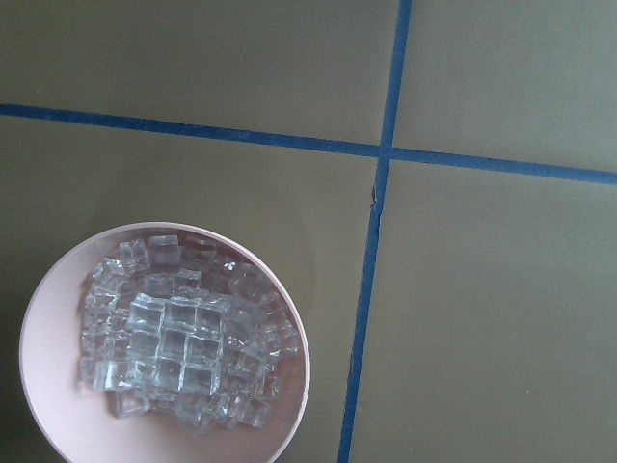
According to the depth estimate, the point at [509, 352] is 39.5 cm from the camera.
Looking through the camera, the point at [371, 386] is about 40.3 cm away.
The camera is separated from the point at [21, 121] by 38.5 cm.
